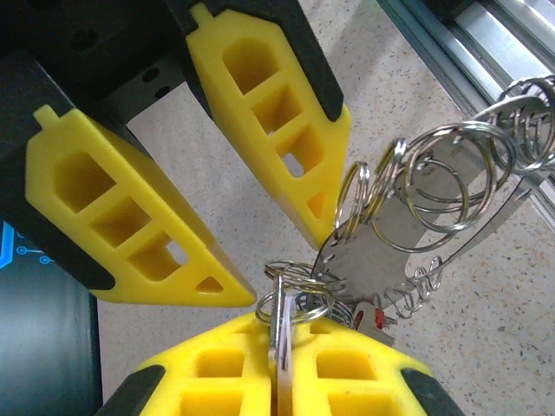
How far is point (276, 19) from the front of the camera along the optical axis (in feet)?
0.245

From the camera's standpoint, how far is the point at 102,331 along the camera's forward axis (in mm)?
641

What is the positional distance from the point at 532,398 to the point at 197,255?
0.272 m

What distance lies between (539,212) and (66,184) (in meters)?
0.296

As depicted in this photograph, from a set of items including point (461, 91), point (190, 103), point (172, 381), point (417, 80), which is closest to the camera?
point (172, 381)

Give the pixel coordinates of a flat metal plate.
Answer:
(381,260)

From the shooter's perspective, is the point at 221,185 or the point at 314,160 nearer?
the point at 314,160

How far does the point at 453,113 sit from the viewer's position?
297 mm

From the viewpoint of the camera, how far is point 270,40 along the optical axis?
0.076 meters

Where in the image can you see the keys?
(368,315)

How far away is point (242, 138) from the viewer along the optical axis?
82mm

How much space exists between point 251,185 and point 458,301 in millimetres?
273

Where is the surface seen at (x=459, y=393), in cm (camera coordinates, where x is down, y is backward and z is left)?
(14.3, -25.7, -14.0)

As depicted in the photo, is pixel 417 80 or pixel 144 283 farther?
pixel 417 80

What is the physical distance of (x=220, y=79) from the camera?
0.075m

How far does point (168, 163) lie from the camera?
592mm

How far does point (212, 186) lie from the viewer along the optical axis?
19.69 inches

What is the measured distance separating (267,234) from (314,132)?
334mm

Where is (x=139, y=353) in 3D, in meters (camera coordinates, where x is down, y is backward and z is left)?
(0.239, -0.548, 0.226)
